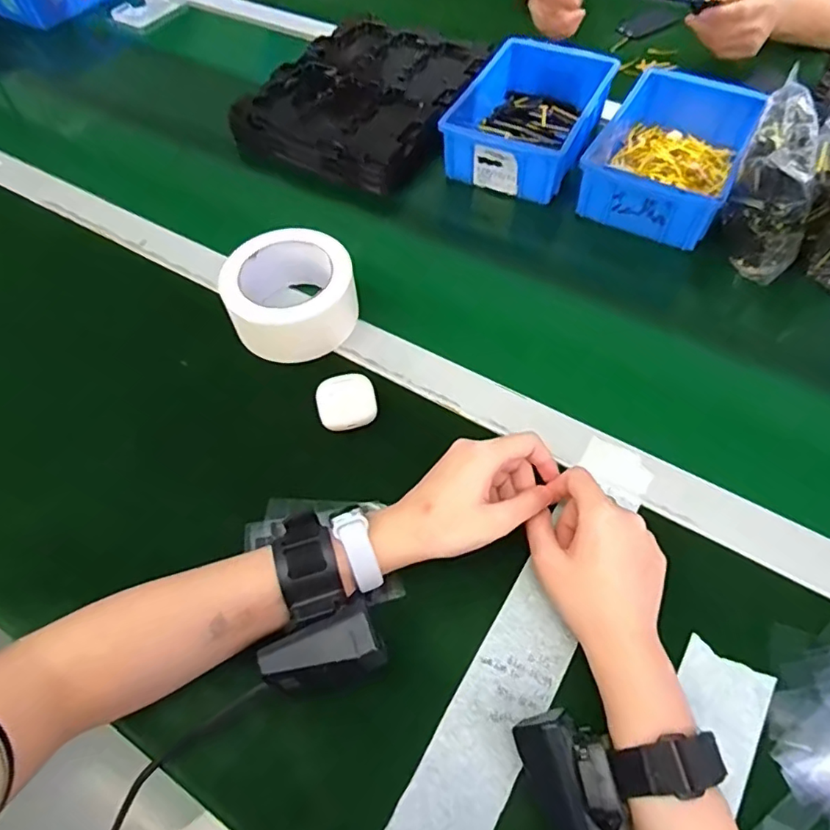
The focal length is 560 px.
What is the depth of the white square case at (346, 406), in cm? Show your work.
Opposite edges: (315, 402), (377, 402)
True span ≈ 5.0 cm
Span in pixels = 377 − 315 = 62 px
Distance = focal length × true span ÷ span in pixels = 560 × 5.0 ÷ 62 = 45.2 cm
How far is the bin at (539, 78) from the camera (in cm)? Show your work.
Opposite edges: (549, 42), (492, 191)
True span ≈ 17.8 cm
Span in pixels = √((549 − 492)² + (191 − 42)²) = 160 px
Distance = focal length × true span ÷ span in pixels = 560 × 17.8 ÷ 160 = 62.3 cm
